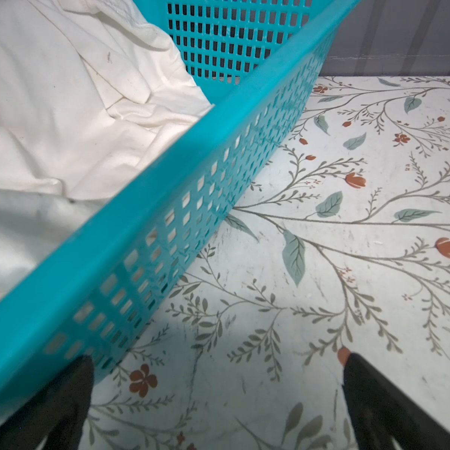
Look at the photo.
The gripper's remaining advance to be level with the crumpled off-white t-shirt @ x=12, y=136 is 0.158 m.
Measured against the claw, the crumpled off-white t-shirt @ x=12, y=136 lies left.
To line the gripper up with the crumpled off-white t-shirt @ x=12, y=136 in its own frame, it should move 0.166 m to the left and 0.056 m up.
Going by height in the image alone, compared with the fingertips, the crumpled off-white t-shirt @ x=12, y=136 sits higher.
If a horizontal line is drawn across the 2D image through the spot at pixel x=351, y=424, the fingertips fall above it.
